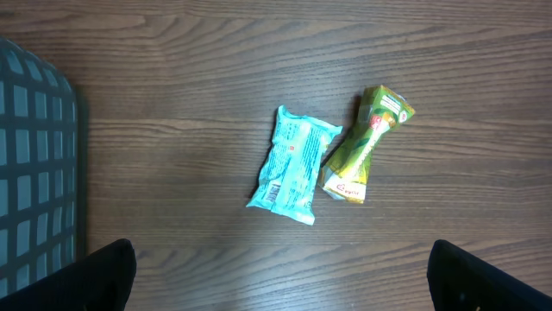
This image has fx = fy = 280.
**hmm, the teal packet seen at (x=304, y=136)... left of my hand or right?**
right

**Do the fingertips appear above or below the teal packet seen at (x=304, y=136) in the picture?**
below

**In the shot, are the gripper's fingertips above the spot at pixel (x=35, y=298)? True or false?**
true

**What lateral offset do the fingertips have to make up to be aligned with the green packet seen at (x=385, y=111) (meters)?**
right by 0.115 meters

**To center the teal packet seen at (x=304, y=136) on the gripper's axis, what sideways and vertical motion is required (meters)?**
right by 0.032 meters / down by 0.051 meters

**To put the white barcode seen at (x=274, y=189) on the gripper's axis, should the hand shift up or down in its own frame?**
down

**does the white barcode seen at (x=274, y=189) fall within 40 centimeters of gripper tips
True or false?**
true

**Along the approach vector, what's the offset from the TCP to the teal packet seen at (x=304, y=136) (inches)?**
approx. 9.1 inches

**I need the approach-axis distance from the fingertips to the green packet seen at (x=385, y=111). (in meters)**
approx. 0.214 meters

